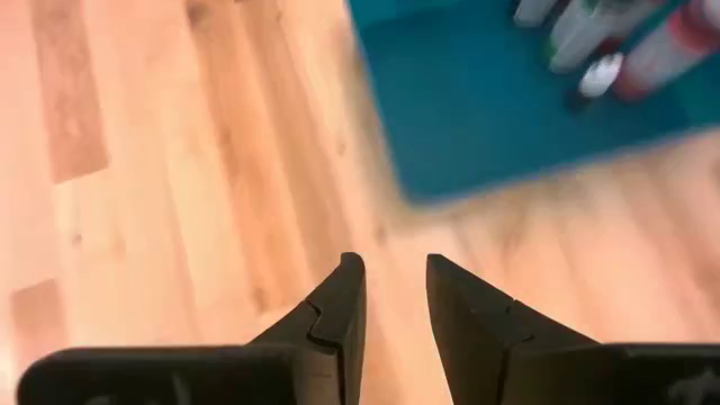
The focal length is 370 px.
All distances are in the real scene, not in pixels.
Prompt: Measure how far pixel (180, 317) and pixel (406, 326) are from each other. Answer in a sentence.
Response: Measured point to point, pixel (180, 317) and pixel (406, 326) are 16.3 centimetres apart.

Prompt: Find the distance between pixel (287, 222) and pixel (68, 203). Answer in a sentence.
Response: Between pixel (287, 222) and pixel (68, 203), the distance is 17.6 centimetres.

Prompt: Looking at this photo, is pixel (118, 362) or pixel (253, 294) farther from where the picture was taken? Answer in a sentence.
Response: In this photo, of pixel (118, 362) and pixel (253, 294), the more distant one is pixel (253, 294).

